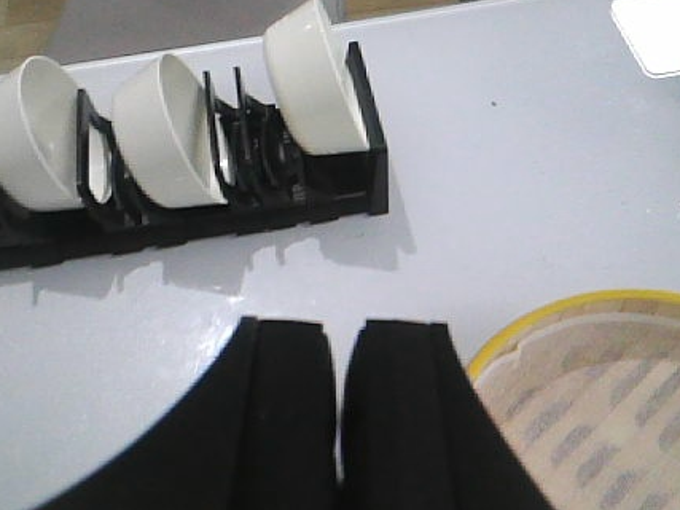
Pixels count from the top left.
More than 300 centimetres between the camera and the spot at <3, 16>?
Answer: No.
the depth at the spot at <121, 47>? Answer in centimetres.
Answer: The spot at <121, 47> sits about 117.7 centimetres away.
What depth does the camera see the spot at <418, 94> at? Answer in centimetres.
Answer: Depth: 68.2 centimetres.
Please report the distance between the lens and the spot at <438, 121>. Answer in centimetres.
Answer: Approximately 66.4 centimetres.
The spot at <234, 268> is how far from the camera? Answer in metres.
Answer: The spot at <234, 268> sits about 0.591 metres away.
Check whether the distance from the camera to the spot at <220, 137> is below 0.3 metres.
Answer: No.
